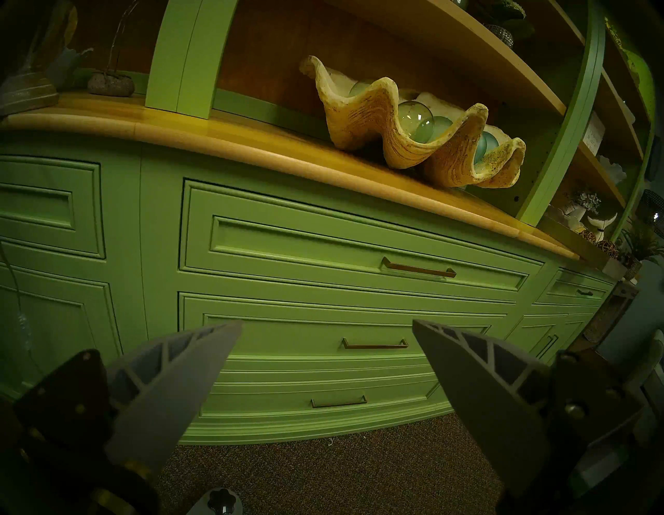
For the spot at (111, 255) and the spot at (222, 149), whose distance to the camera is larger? the spot at (111, 255)
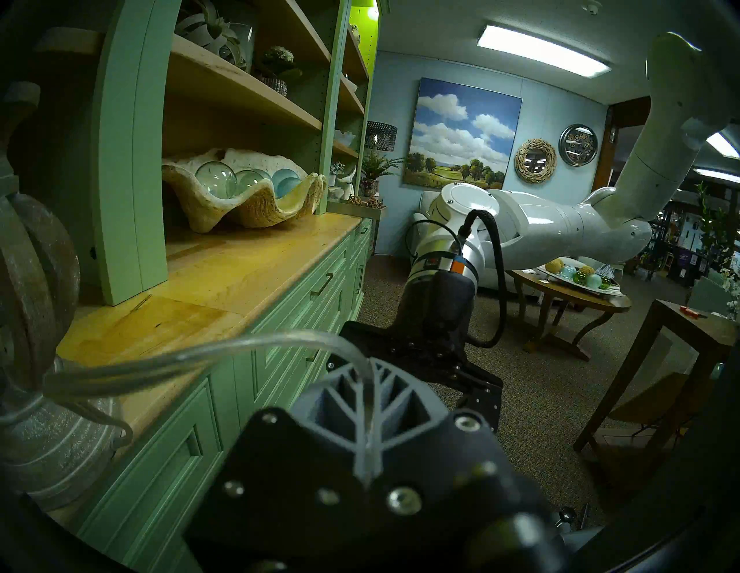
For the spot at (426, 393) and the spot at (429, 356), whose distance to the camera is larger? the spot at (429, 356)
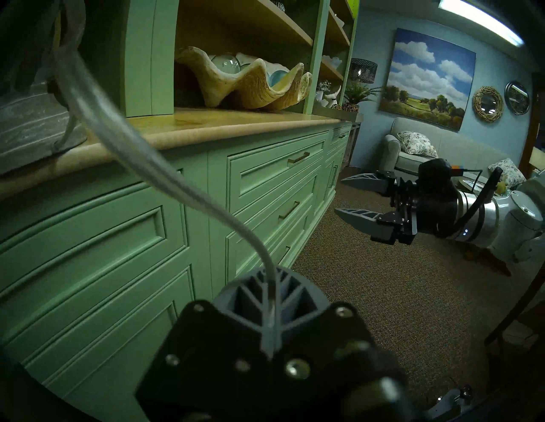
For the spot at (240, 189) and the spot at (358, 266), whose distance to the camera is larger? the spot at (358, 266)
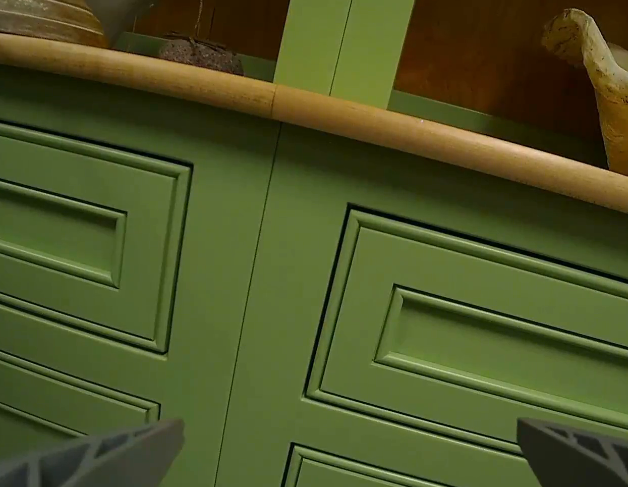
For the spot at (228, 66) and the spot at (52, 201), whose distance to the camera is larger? the spot at (228, 66)
